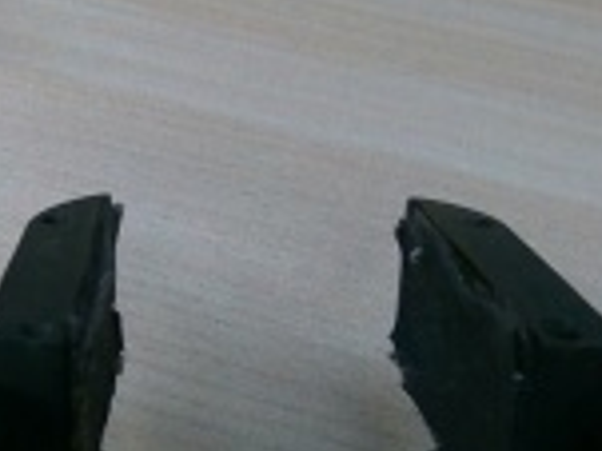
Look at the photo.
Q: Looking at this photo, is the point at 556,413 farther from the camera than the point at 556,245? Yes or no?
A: No.
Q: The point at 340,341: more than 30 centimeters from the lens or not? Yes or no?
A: No.
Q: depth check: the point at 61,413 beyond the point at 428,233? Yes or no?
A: No.
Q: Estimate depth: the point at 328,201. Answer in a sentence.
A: From the look of it, the point at 328,201 is 14.6 centimeters from the camera.
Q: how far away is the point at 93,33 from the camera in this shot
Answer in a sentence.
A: Measured from the camera, the point at 93,33 is 16.0 centimeters away.
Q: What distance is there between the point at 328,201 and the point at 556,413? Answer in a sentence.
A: The distance of the point at 328,201 from the point at 556,413 is about 7.6 centimeters.
